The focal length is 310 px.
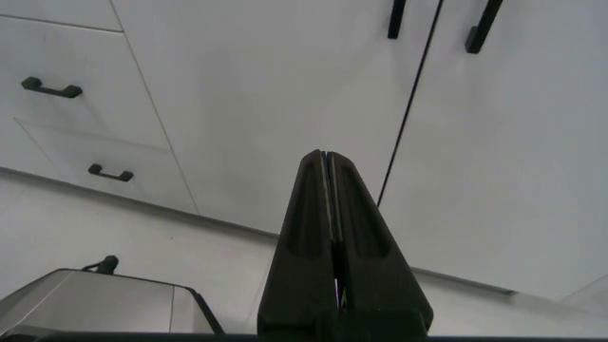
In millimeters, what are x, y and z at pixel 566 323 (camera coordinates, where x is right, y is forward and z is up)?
(575, 681, -330)

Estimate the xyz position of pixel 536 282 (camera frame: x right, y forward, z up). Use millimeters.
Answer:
(448, 599, -213)

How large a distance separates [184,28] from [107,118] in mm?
273

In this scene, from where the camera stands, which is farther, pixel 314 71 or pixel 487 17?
pixel 314 71

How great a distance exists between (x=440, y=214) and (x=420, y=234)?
0.07 m

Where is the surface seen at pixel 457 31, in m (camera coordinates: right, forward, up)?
(0.158, 0.319, 0.145)

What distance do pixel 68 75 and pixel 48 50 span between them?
0.04m

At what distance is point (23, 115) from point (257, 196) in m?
0.50

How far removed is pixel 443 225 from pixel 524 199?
132mm

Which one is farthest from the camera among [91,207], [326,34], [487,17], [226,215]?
[91,207]

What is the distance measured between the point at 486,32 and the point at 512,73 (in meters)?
0.07

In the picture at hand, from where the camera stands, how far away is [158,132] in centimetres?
54.7

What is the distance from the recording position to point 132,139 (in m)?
0.58

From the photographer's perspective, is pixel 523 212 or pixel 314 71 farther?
pixel 523 212

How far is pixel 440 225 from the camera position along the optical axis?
0.55m

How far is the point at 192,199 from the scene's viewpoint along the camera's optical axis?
68.7 centimetres

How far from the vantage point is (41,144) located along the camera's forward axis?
0.69 metres

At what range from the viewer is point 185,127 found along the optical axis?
52.0cm

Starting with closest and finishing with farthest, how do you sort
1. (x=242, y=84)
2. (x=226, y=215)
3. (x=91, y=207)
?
(x=242, y=84) < (x=226, y=215) < (x=91, y=207)

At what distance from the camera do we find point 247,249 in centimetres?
77.5

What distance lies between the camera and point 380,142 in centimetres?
44.9

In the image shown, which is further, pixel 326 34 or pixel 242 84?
pixel 242 84

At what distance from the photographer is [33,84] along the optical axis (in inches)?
20.56
